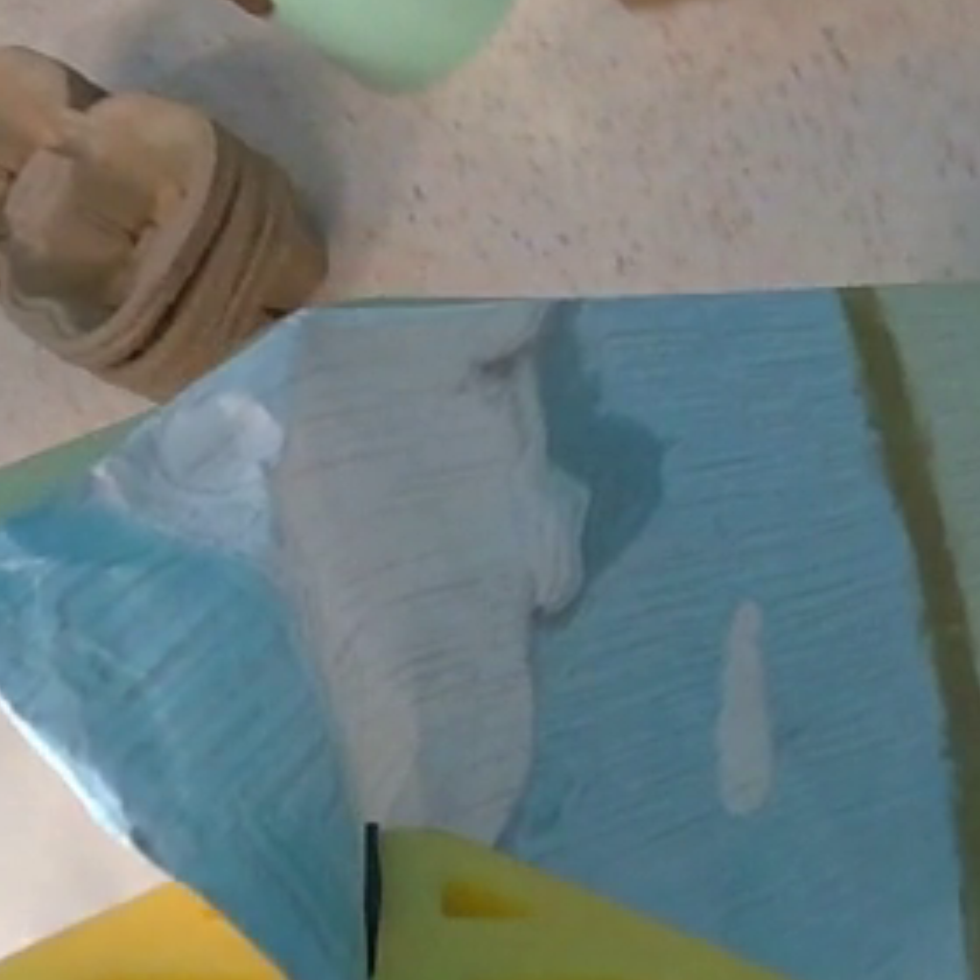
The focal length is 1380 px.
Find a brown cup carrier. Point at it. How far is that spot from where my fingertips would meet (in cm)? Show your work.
Where the fingertips would meet: at (368, 901), depth ≈ 9.3 cm
Brown cup carrier: at (145, 176), depth ≈ 55.9 cm
Forward = object depth - fingertip depth = 55.9 - 9.3 = 46.6 cm
Right of the fingertips ≈ -8.4 cm
Down from the fingertips ≈ -12.2 cm
Straight-line distance = √(forward² + right² + down²) = √(46.6² + (-8.4)² + (-12.2)²) = 48.9 cm
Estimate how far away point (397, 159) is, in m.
0.558
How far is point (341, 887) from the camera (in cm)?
7.7
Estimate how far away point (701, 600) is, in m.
0.141
